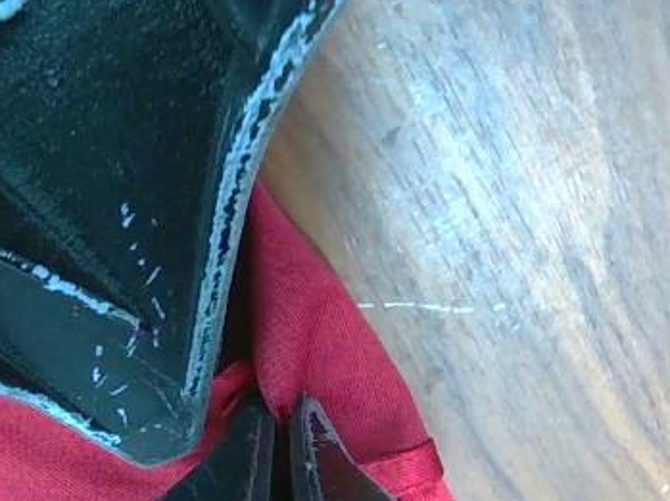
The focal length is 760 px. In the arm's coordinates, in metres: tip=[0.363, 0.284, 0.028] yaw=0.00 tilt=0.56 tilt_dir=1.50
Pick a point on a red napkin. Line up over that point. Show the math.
Red napkin: at (41, 478)
Going straight down, the gripper lands at: (280, 384)
Gap right in the picture ≈ -0.051 m
Gap up in the picture ≈ -0.018 m
Picture right, in the arm's axes = (cos(yaw), sin(yaw)) = (cos(0.00), sin(0.00)) = (1.000, 0.000)
Picture up, in the arm's axes = (-sin(yaw), cos(yaw)) = (0.000, 1.000)
Move = gap right * picture right + gap up * picture up = -0.051 * (1.000, 0.000) + (-0.018) * (0.000, 1.000) = (-0.051, -0.018) m
Goal = tip + move = (0.363, 0.284) + (-0.051, -0.018) = (0.312, 0.266) m
Length of the move = sqrt((-0.051)^2 + (-0.018)^2) = 0.054 m
Lined up before the move (within 0.02 m)? 0.054 >= 0.02, so no
